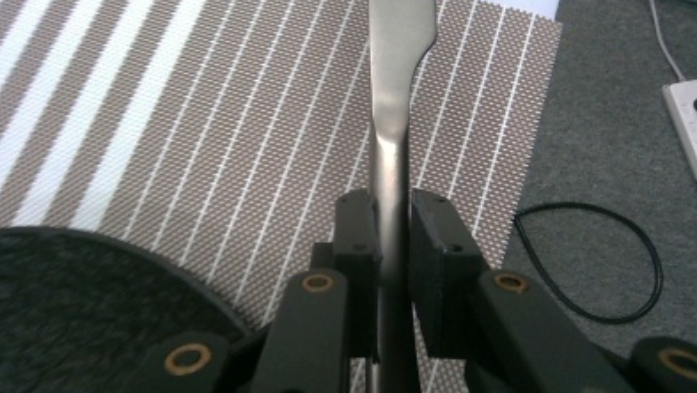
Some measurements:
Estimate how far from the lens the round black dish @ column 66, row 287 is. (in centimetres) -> Close to 12.9 centimetres.
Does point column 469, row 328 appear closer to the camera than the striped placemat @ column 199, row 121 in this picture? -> yes
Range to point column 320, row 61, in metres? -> It's about 0.163 metres away.
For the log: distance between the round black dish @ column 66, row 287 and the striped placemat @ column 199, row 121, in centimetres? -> It's about 7.6 centimetres.
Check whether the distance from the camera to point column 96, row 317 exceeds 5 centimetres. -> yes
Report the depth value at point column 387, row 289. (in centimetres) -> 9.2 centimetres, roughly.
